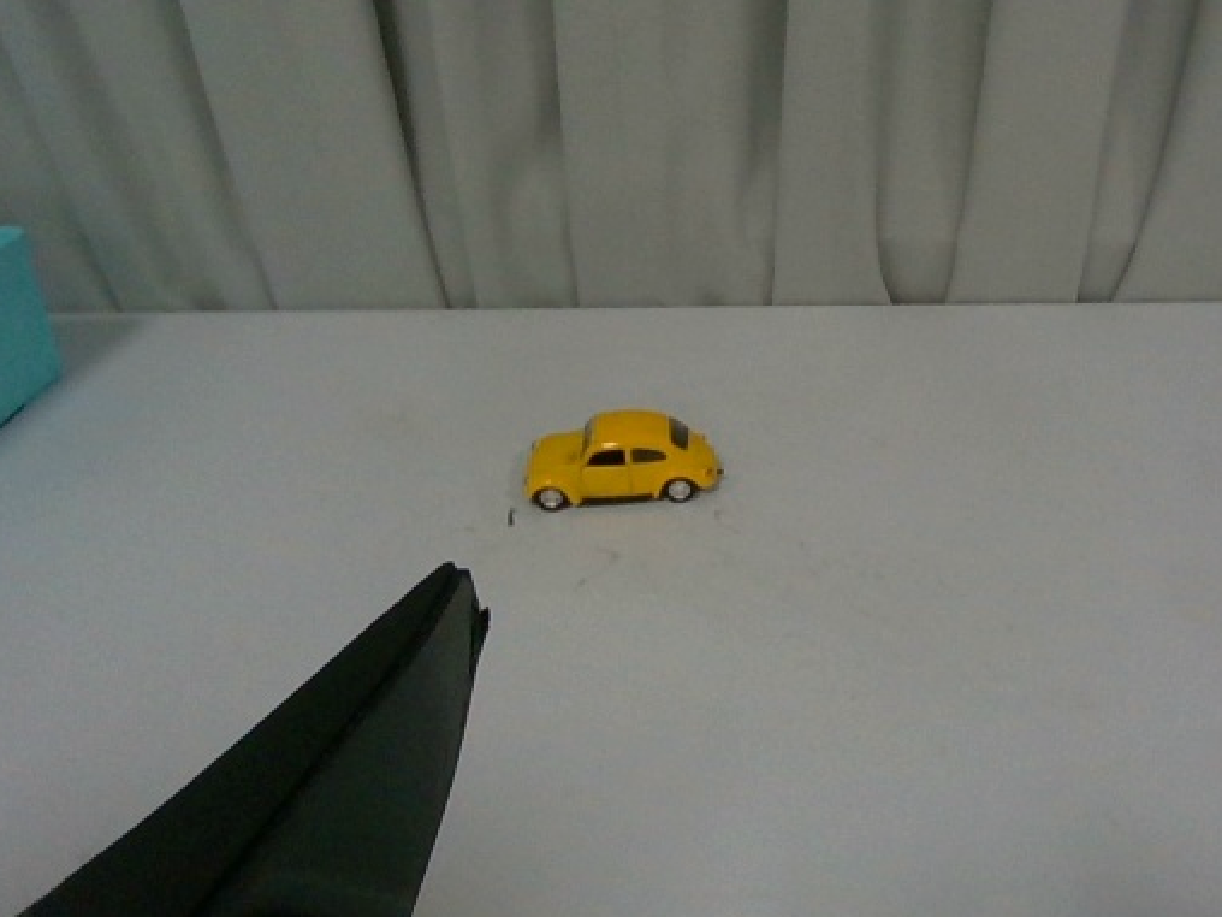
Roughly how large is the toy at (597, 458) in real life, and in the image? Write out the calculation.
True size ≈ 9.5 cm
Opposite edges: (528, 463), (713, 452)
Apparent size = √((713 − 528)² + (463 − 452)²) = 185 px
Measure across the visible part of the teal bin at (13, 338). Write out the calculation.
True size ≈ 11.4 cm
Opposite edges: (16, 229), (16, 412)
Apparent size = 412 − 229 = 183 px
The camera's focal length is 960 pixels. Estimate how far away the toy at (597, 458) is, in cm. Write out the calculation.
Distance = focal length × true size ÷ apparent size = 960 × 9.5 ÷ 185 = 49.3 cm
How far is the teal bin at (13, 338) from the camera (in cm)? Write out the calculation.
Distance = focal length × true size ÷ apparent size = 960 × 11.4 ÷ 183 = 59.8 cm
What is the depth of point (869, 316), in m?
0.687
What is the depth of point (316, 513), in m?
0.502
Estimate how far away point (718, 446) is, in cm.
55.3
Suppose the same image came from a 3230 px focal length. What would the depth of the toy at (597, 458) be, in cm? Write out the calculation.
Distance = focal length × true size ÷ apparent size = 3230 × 9.5 ÷ 185 = 165.9 cm
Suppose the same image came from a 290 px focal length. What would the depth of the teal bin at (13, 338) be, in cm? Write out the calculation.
Distance = focal length × true size ÷ apparent size = 290 × 11.4 ÷ 183 = 18.1 cm
